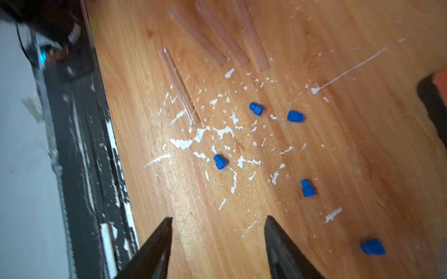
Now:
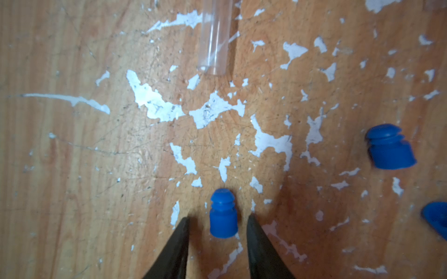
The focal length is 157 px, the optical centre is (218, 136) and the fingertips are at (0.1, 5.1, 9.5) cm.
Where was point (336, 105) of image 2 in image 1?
[236, 107]
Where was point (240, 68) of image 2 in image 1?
[201, 117]
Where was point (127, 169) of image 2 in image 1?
[184, 170]
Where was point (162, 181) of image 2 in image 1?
[196, 166]
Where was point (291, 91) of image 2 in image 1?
[220, 113]
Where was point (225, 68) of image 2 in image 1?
[197, 120]
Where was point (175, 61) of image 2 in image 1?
[182, 128]
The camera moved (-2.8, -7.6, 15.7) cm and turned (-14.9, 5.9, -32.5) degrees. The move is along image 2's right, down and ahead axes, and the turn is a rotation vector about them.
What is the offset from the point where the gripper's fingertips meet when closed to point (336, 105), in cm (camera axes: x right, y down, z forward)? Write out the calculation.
Same point in image 1: (236, 107)
Lens distortion: small, but non-square pixels can throw off triangulation
Depth by eye ≈ 9.3 cm
Right of the camera ≈ 7.1 cm
Down from the camera ≈ -1.7 cm
Offset = (right, down, depth) - fingertips = (7.1, -1.7, 9.3) - (0.1, 5.1, 9.5) = (7.0, -6.8, -0.2) cm
Between the fingers? no
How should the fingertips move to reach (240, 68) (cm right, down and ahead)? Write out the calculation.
Same point in image 1: (201, 117)
Lens distortion: small
With the camera's turn undone = (201, 117) rotated by (14.9, -5.9, 32.5) degrees = (209, 63)
Parallax in x = 209 - 240 = -31 px
Pixels from centre = 209 - 218 = -9 px
Depth = (focal length × move right - pixels from centre × move ahead) / parallax = (157 × (-2.8) - (-9) × 15.7) / (-31) = (-439.6 - (-141.3)) / (-31) = -298.3 / (-31) = 9.6 cm
Right of the camera ≈ 1.4 cm
Down from the camera ≈ -3.9 cm
Offset = (right, down, depth) - fingertips = (1.4, -3.9, 9.6) - (0.1, 5.1, 9.5) = (1.3, -9.0, 0.1) cm
Between the fingers? no
